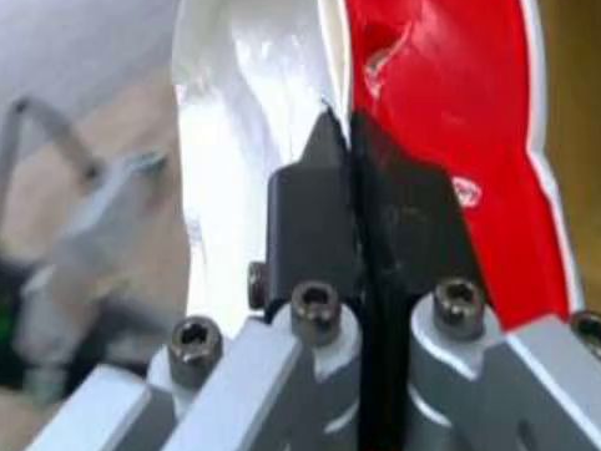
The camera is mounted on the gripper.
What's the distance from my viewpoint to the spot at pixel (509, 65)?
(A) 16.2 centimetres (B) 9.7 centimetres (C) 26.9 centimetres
A
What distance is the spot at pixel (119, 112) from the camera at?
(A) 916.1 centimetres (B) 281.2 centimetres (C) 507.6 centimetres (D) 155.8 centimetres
D
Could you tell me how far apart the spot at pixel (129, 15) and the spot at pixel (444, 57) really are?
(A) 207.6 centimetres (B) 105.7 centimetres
A
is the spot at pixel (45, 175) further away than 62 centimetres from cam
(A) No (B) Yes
B
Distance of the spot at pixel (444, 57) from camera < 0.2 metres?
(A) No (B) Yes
B
